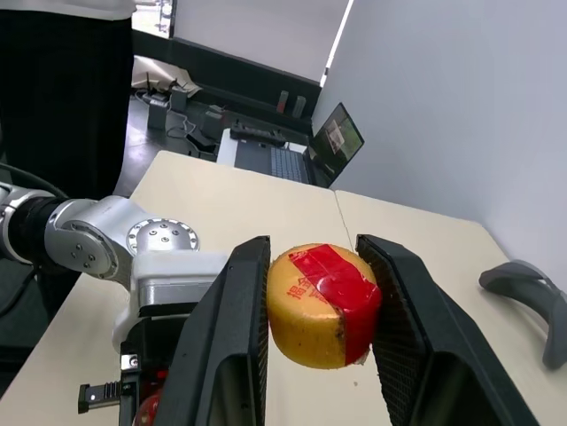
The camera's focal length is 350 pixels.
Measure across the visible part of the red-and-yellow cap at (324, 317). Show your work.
Real span ≈ 2.9 cm
Edges: (324, 243), (324, 368)
Apparent span = 368 - 243 = 125 px
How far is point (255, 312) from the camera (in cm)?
6.6
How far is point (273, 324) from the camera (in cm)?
7.7
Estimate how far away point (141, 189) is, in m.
0.586
